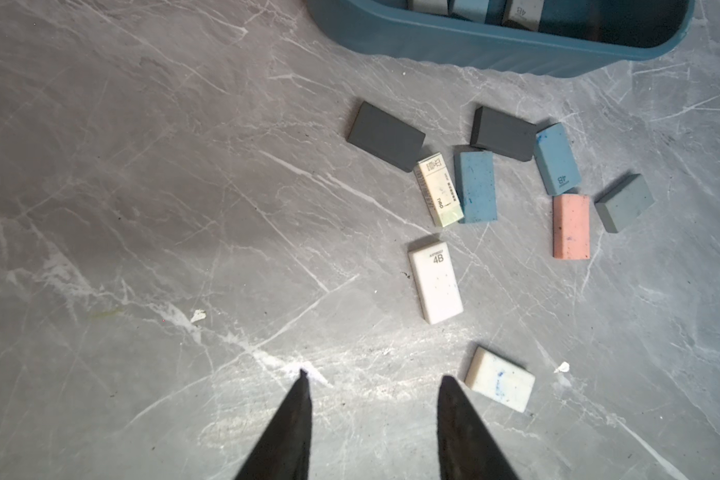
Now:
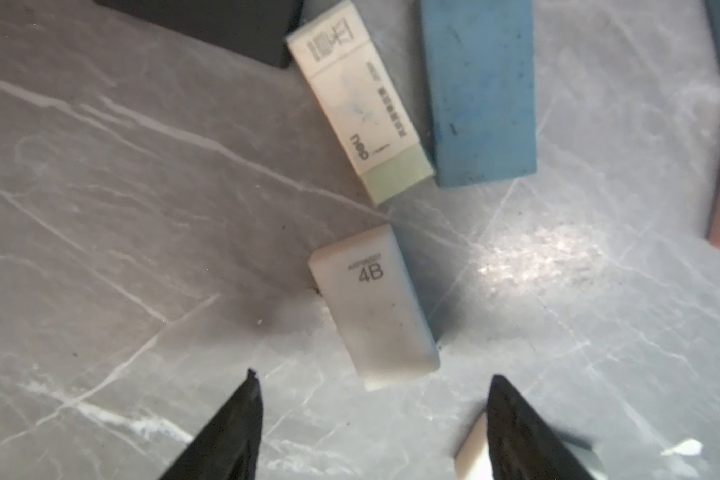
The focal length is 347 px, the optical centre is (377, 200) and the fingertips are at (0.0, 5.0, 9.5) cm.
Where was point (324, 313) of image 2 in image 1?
[408, 287]
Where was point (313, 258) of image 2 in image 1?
[413, 252]
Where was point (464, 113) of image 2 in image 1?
[474, 195]
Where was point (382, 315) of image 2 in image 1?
[442, 281]
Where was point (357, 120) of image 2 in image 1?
[440, 193]
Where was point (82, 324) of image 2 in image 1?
[277, 291]
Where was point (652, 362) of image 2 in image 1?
[543, 317]
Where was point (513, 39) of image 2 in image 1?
[488, 173]
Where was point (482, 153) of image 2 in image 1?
[479, 210]
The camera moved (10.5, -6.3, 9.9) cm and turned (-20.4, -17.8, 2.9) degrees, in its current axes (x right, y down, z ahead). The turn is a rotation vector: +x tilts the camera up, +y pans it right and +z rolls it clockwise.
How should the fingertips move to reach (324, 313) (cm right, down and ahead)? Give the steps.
In image 1: (408, 287)
Lens distortion: small
Corrected for the turn = (408, 287) rotated by (20.4, 17.8, -2.9) degrees = (524, 158)
Shift in x = 524 − 324 = 200 px
Pixels from centre = 524 − 377 = 147 px
Depth = (focal length × move right − pixels from centre × move ahead) ÷ shift = (347 × 10.5 − 147 × 9.9) ÷ 200 = (3643.5 − 1455.3) ÷ 200 = 2188.2 ÷ 200 = 10.9 cm
Right of the camera ≈ -1.7 cm
Down from the camera ≈ 3.3 cm
From the fingertips = (right, down, depth) − fingertips = (-1.7, 3.3, 10.9) − (0.0, 5.0, 9.5) = (-1.7, -1.7, 1.4) cm
Is that point where the fingertips would close? no
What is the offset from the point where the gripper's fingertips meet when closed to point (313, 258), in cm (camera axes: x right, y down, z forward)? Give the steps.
In image 1: (413, 252)
Lens distortion: small
Corrected for the turn = (413, 252) rotated by (20.4, 17.8, -2.9) degrees = (531, 120)
Shift in x = 531 − 313 = 218 px
Pixels from centre = 531 − 377 = 154 px
Depth = (focal length × move right − pixels from centre × move ahead) ÷ shift = (347 × 10.5 − 154 × 9.9) ÷ 218 = (3643.5 − 1524.6) ÷ 218 = 2118.9 ÷ 218 = 9.7 cm
Right of the camera = (x − centre x) × depth ÷ focal length = (313 − 377) × 9.7 ÷ 347 = -1.8 cm
Down from the camera = (y − centre y) × depth ÷ focal length = (258 − 200) × 9.7 ÷ 347 = 1.6 cm
From the fingertips = (right, down, depth) − fingertips = (-1.8, 1.6, 9.7) − (0.0, 5.0, 9.5) = (-1.8, -3.4, 0.2) cm
Is that point where the fingertips would close? no
